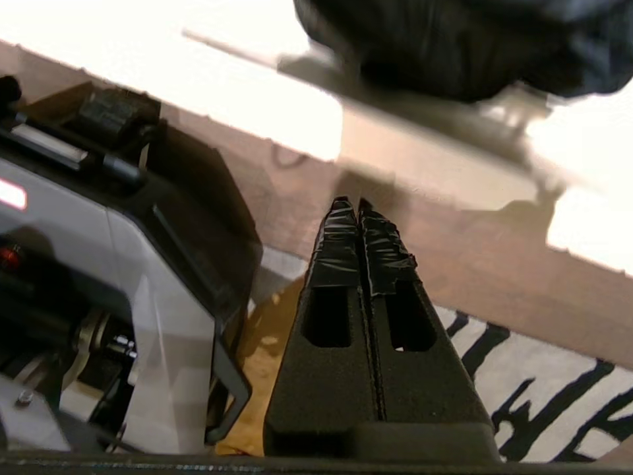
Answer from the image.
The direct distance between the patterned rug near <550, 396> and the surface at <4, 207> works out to 0.858 m.
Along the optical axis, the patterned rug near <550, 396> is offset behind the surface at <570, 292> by 0.109 m.
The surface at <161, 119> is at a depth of 0.591 m.
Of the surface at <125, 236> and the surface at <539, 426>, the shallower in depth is the surface at <125, 236>.
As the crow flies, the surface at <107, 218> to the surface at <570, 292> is 0.640 m.
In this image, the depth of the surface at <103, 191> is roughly 0.394 m.
